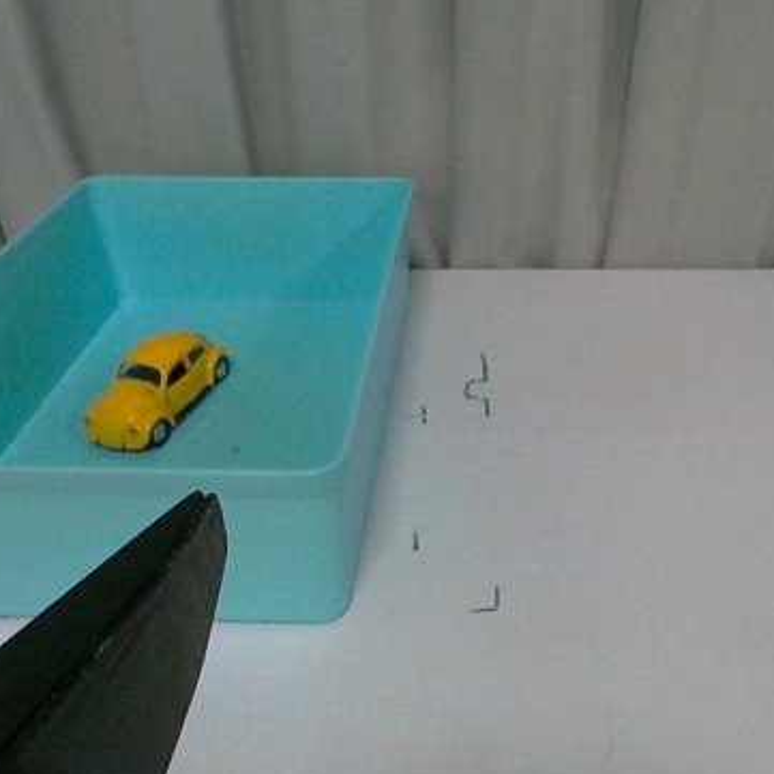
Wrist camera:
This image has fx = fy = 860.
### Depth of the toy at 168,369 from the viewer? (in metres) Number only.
0.499

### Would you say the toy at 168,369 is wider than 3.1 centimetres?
Yes

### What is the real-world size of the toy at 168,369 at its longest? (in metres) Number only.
0.085

